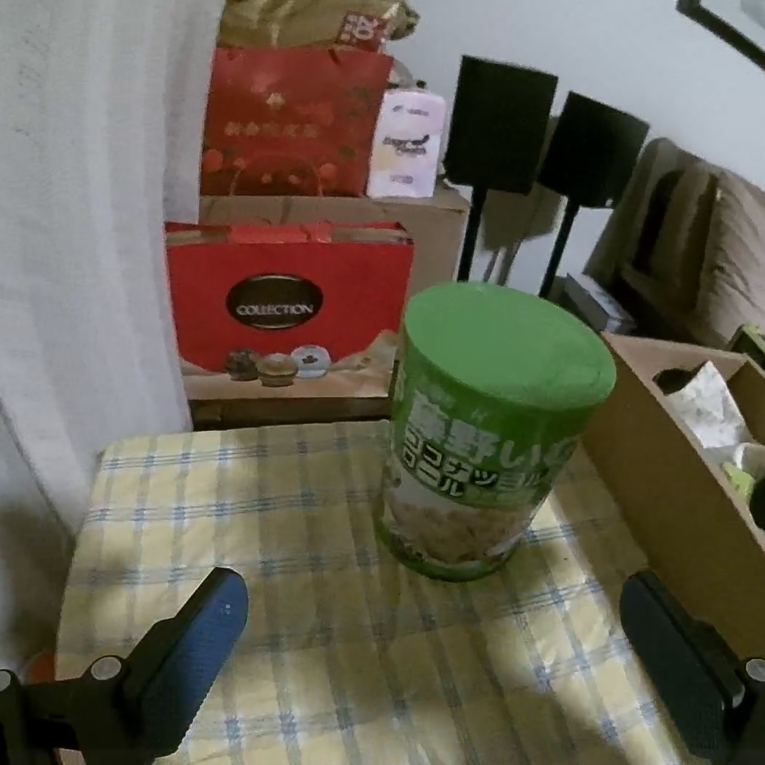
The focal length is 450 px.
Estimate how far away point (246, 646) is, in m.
0.211
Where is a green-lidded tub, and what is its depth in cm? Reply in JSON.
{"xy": [498, 384], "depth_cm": 17.2}
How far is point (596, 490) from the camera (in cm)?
34.5
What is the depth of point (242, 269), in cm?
45.4
